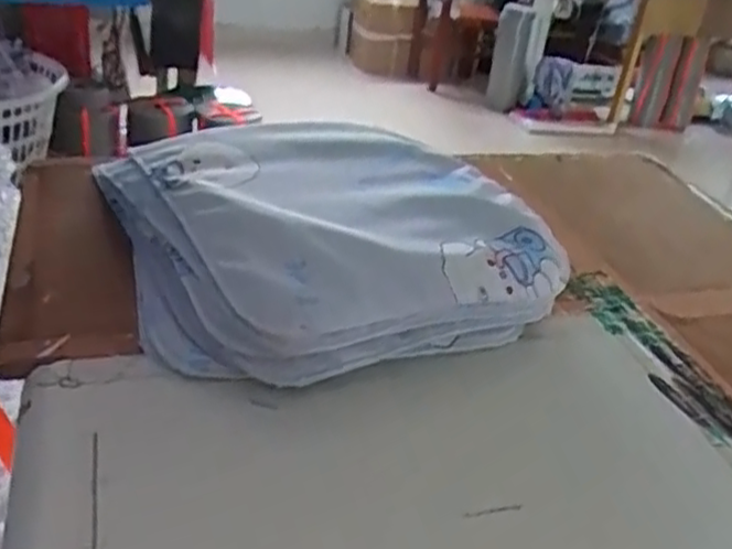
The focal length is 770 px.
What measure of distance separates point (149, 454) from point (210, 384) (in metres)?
0.067

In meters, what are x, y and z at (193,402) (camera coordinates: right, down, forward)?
(-0.128, 0.096, 0.582)

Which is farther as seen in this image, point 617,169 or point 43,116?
point 43,116

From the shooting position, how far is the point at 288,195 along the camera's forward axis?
2.409 ft

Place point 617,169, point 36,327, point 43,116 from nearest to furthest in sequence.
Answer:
point 36,327 < point 617,169 < point 43,116

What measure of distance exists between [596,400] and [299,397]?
0.805 ft

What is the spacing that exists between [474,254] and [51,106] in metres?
1.215

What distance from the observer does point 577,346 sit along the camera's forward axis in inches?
26.73

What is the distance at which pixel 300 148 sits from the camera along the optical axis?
2.692 ft

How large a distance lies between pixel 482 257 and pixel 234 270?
8.27 inches

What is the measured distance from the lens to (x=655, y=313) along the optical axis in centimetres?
76.2

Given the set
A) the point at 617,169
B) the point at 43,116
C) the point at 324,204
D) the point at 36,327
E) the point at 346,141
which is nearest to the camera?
the point at 36,327

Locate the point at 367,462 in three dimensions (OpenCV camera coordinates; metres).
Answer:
(0.001, 0.146, 0.602)

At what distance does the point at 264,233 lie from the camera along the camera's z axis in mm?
640

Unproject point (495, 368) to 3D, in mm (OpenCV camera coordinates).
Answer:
(111, 80, 657)

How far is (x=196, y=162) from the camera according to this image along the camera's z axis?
0.778m

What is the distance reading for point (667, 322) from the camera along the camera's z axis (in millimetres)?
747

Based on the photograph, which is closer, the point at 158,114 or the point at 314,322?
the point at 314,322

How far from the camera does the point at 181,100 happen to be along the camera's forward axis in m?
2.117

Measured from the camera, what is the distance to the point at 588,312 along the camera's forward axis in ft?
2.440

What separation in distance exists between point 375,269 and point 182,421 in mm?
186

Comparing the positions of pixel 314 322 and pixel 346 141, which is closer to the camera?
pixel 314 322

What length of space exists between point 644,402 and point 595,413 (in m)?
0.042
